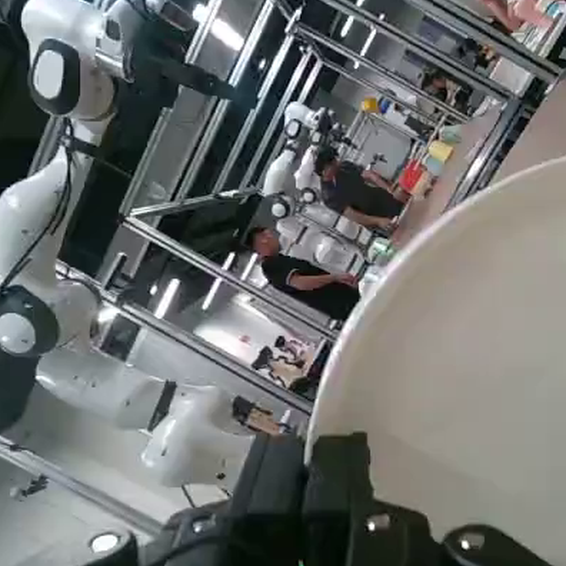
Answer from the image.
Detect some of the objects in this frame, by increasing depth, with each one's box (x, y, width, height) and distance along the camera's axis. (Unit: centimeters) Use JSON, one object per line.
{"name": "metal frame", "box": [447, 99, 76, 110], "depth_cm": 205.6}
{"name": "metal frame", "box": [123, 217, 214, 123], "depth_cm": 231.6}
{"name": "metal frame", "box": [129, 189, 128, 30], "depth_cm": 256.3}

